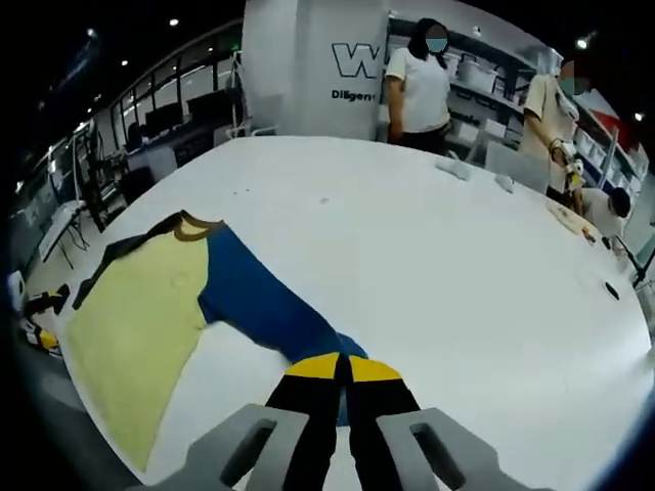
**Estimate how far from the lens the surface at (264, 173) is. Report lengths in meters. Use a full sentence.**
The distance from the camera to the surface at (264, 173) is 0.558 m.

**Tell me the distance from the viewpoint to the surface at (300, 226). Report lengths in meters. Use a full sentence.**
The surface at (300, 226) appears at a camera distance of 0.379 m.

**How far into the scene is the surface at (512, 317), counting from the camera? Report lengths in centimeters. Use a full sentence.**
The range from the camera to the surface at (512, 317) is 24.8 cm.

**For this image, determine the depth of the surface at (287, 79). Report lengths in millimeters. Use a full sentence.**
Along the camera's viewing axis, the surface at (287, 79) is 1666 mm out.

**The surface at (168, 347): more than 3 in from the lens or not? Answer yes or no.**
Yes.

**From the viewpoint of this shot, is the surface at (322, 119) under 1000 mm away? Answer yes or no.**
No.

